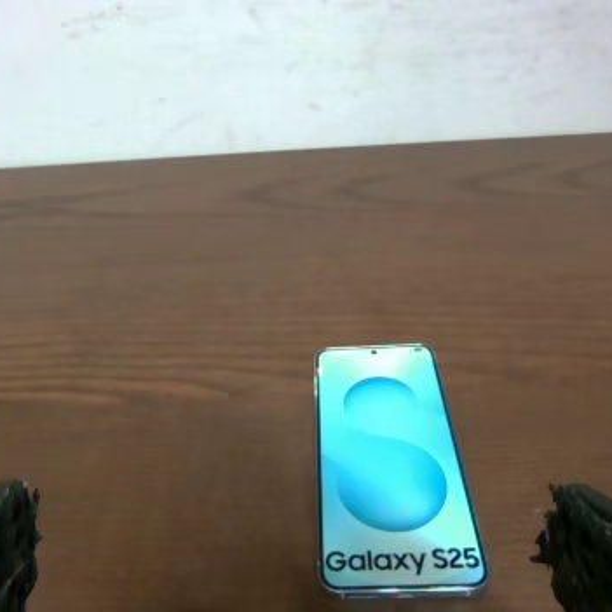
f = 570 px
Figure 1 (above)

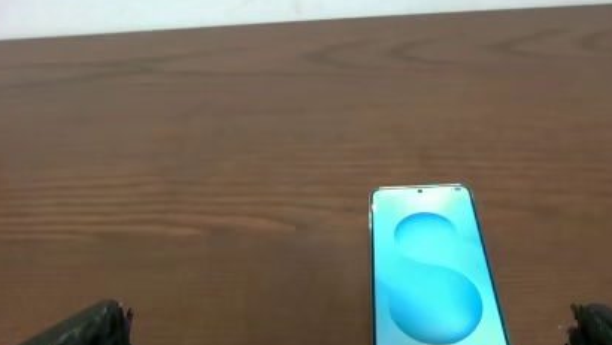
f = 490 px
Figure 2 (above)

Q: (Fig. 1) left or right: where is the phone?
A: right
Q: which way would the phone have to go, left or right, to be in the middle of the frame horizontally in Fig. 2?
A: left
